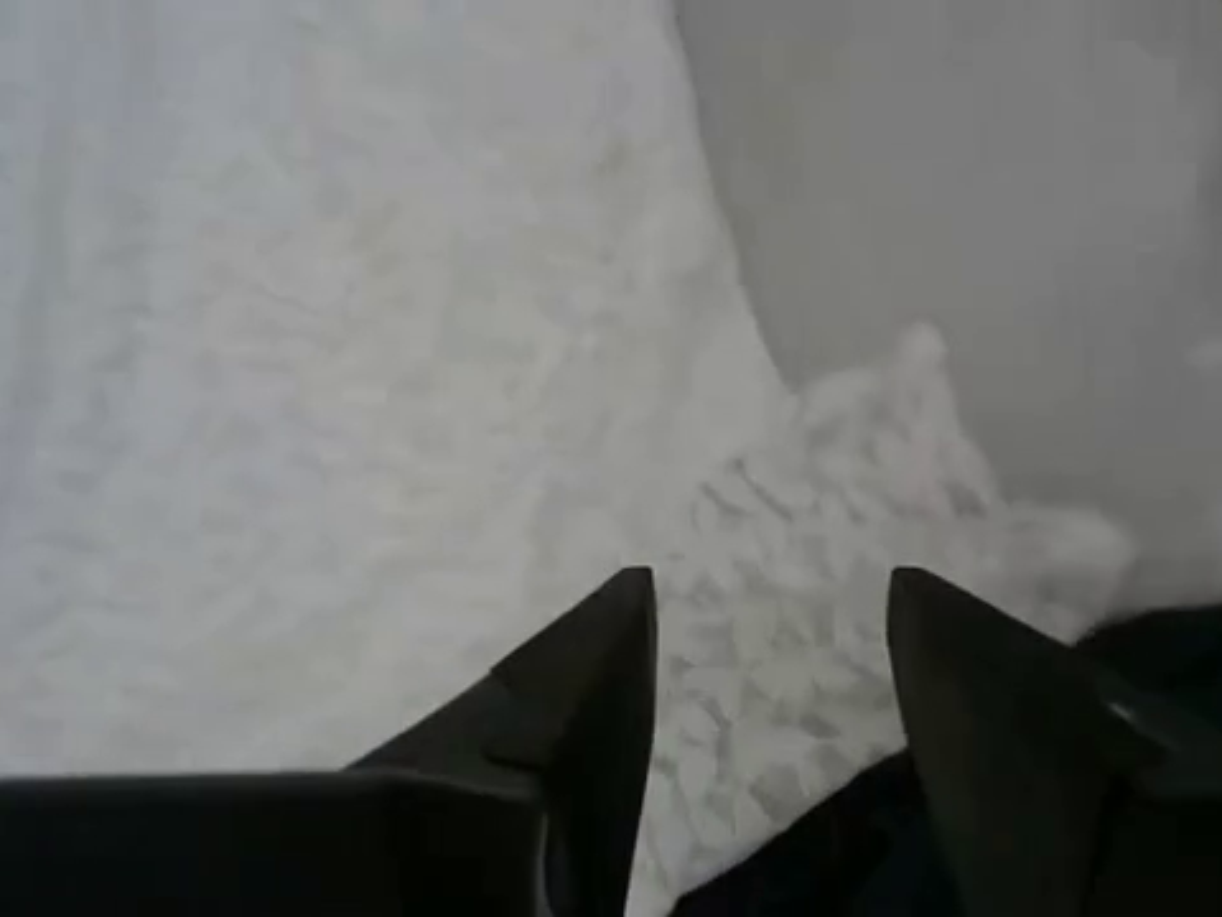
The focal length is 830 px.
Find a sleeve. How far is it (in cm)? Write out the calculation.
Pixel: (894, 510)
Edge pixels: (726, 462), (900, 728)
Apparent size = √((900 − 726)² + (728 − 462)²) = 318 px
Real size ≈ 11.5 cm
Depth = focal length × real size ÷ apparent size = 830 × 11.5 ÷ 318 = 30.0 cm
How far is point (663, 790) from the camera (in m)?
0.29
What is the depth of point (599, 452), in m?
0.30
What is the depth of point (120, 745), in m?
0.27
